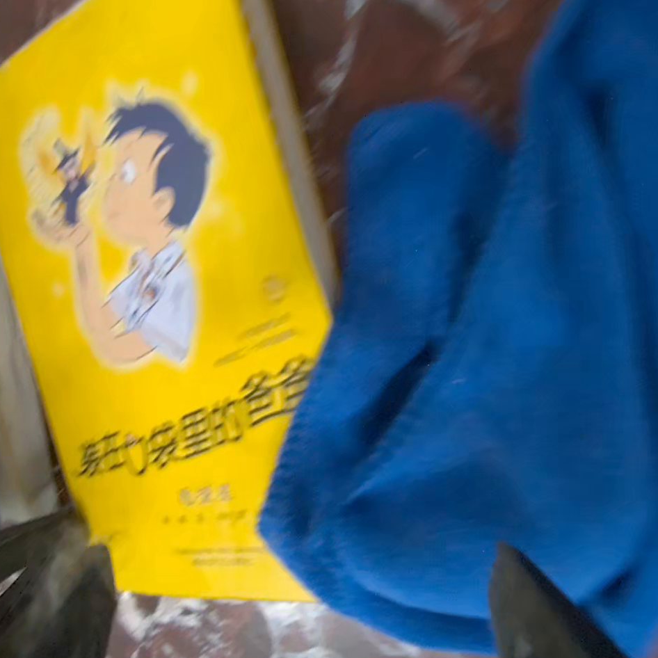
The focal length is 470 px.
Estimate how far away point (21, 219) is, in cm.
20.2
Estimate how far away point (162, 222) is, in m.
0.171
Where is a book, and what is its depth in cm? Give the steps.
Position in the image: (111, 186)
Endpoints: (44, 29), (264, 598)
Size in the image = √((264 - 44)² + (598 - 29)²) = 610 px
Physical size ≈ 21.9 cm
Distance from the camera = focal length · physical size / size in the image = 470 · 21.9 / 610 = 16.9 cm
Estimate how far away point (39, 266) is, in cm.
20.3
